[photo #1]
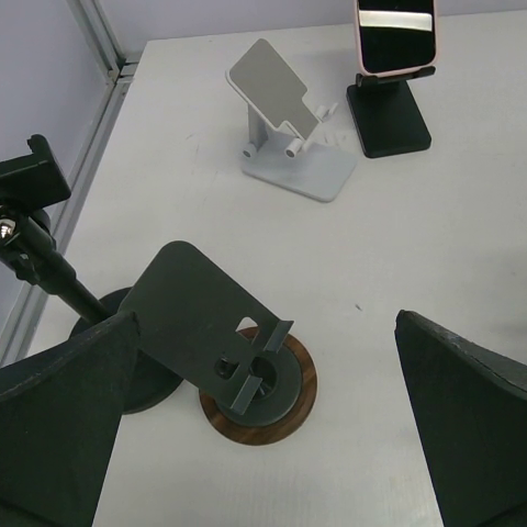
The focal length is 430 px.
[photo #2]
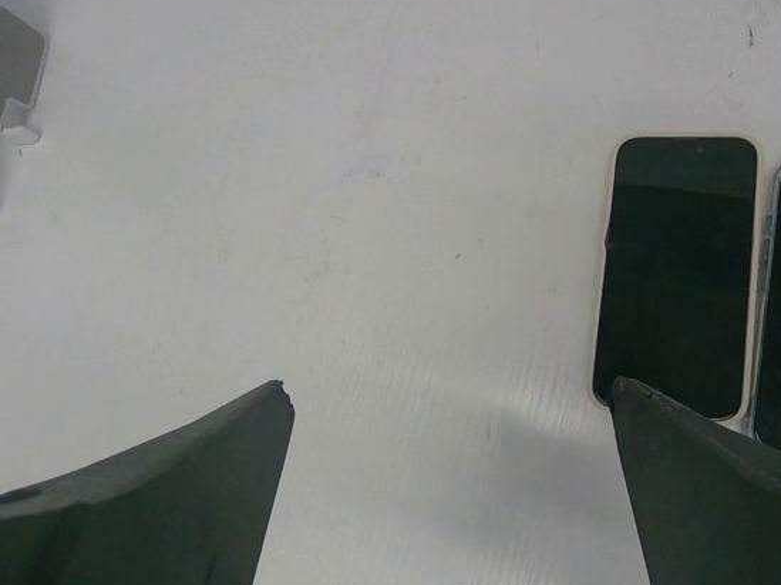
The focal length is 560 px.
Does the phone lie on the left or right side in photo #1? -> right
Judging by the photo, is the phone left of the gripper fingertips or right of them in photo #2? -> right
